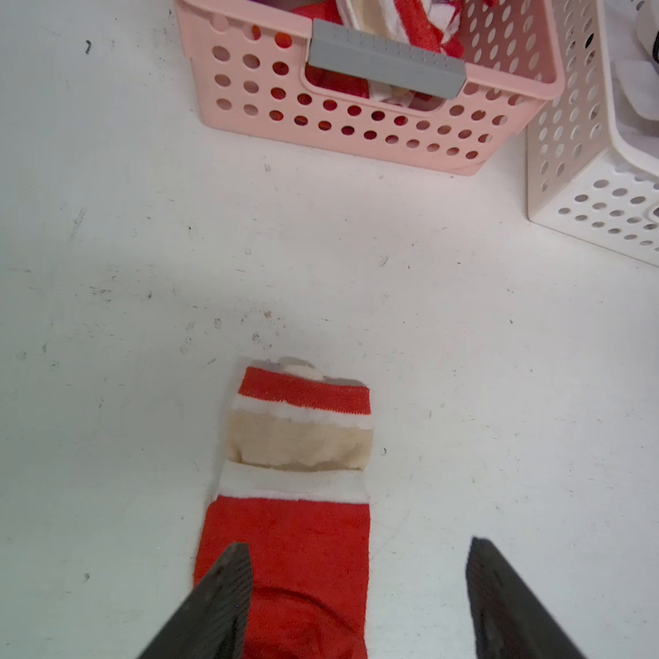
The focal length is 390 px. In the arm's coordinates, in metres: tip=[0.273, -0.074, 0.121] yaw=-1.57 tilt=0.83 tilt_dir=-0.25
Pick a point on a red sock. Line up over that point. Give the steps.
Red sock: at (294, 527)
Spot straight below the gripper: (306, 522)
Offset right in the image ≈ -0.006 m
Offset up in the image ≈ -0.002 m
Image right, in the arm's axes = (cos(yaw), sin(yaw)) = (cos(-1.57), sin(-1.57)) = (0.001, -1.000)
Image up, in the arm's axes = (-sin(yaw), cos(yaw)) = (1.000, 0.001)
Move = offset right * image right + offset up * image up = -0.006 * (0.001, -1.000) + (-0.002) * (1.000, 0.001) = (-0.002, 0.006) m
Goal = tip + move = (0.273, -0.074) + (-0.002, 0.006) = (0.271, -0.068) m
Length of the move = sqrt((-0.002)^2 + 0.006^2) = 0.006 m
Lined up before the move (within 0.02 m)? 0.006 < 0.02, so yes
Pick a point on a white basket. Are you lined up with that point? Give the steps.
White basket: at (595, 228)
Spot straight below the gripper: (306, 522)
Offset right in the image ≈ 0.202 m
Offset up in the image ≈ 0.183 m
Image right, in the arm's axes = (cos(yaw), sin(yaw)) = (cos(-1.57), sin(-1.57)) = (0.001, -1.000)
Image up, in the arm's axes = (-sin(yaw), cos(yaw)) = (1.000, 0.001)
Move = offset right * image right + offset up * image up = 0.202 * (0.001, -1.000) + 0.183 * (1.000, 0.001) = (0.183, -0.202) m
Goal = tip + move = (0.273, -0.074) + (0.183, -0.202) = (0.456, -0.276) m
Length of the move = sqrt(0.183^2 + (-0.202)^2) = 0.273 m
Lined up (within 0.02 m)? 0.273 >= 0.02, so no
